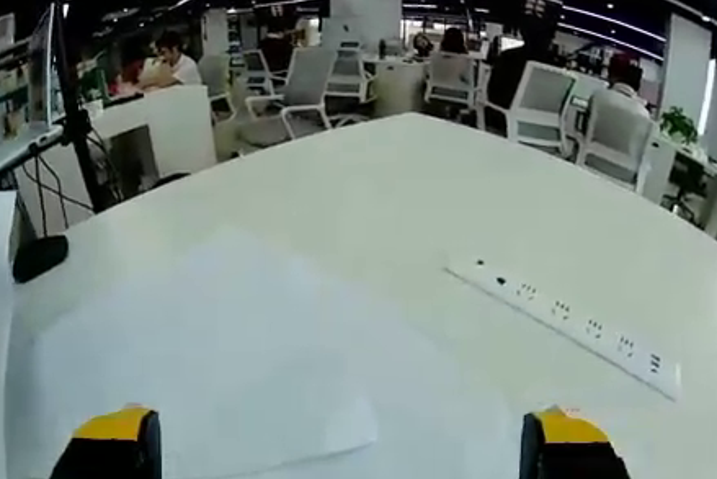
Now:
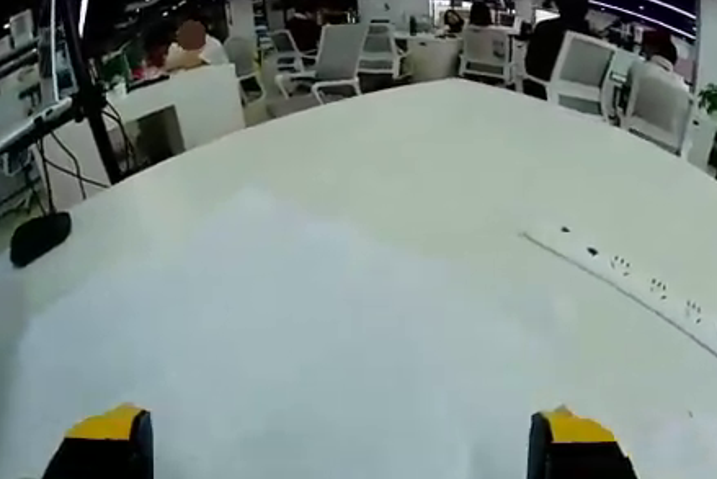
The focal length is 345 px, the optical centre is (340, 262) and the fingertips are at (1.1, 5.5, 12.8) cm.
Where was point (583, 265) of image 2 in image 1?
[491, 292]
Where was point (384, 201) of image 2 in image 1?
[334, 240]
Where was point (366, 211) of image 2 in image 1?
[319, 248]
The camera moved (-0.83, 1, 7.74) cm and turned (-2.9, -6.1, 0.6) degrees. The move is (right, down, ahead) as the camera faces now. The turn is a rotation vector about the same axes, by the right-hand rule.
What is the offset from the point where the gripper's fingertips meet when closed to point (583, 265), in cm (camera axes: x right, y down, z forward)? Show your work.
In image 1: (491, 292)
Lens distortion: too large to triangulate
Depth: about 21.8 cm
Right of the camera: about 18.9 cm
Down from the camera: about 0.2 cm
From the fingertips = (right, down, depth) - fingertips = (18.9, 0.2, 21.8) - (1.1, 5.5, 12.8) = (17.8, -5.3, 9.0) cm
Would the fingertips close on that exact spot? no
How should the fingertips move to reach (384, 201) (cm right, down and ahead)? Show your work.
In image 1: (334, 240)
Lens distortion: small
Without the rotation = (334, 240) rotated by (2.9, 6.1, -0.6) degrees = (371, 222)
Disparity in y = 222 - 201 = 21 px
Pixels from centre = 222 - 262 = -40 px
Depth = (focal length * move down - pixels from centre * move ahead) / disparity = (345 * 1 - (-40) * 7.74) / 21 = (345 - (-309.6)) / 21 = 654.6 / 21 = 31.2 cm
Right of the camera = (x - centre x) * depth / focal length = (384 - 340) * 31.2 / 345 = 4.0 cm
Down from the camera = (y - centre y) * depth / focal length = (201 - 262) * 31.2 / 345 = -5.5 cm
From the fingertips = (right, down, depth) - fingertips = (4.0, -5.5, 31.2) - (1.1, 5.5, 12.8) = (2.9, -11.0, 18.4) cm
Would the fingertips close on that exact spot? no
